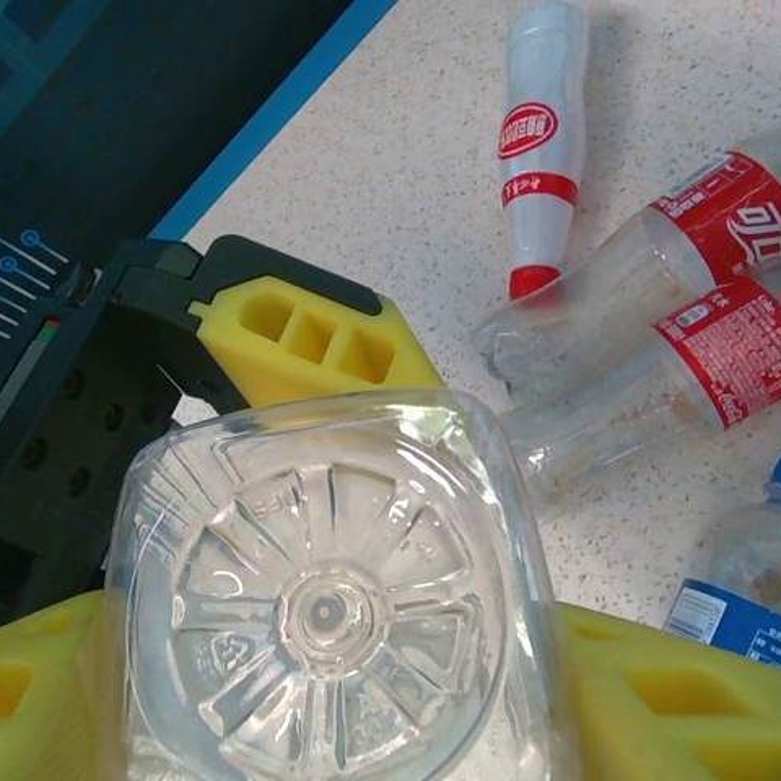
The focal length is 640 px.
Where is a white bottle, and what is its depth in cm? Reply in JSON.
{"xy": [541, 147], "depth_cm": 39.1}
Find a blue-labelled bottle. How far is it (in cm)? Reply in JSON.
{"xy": [776, 570], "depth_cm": 29.2}
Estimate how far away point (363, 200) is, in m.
0.529
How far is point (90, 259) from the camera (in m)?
0.692
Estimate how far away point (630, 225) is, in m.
0.337
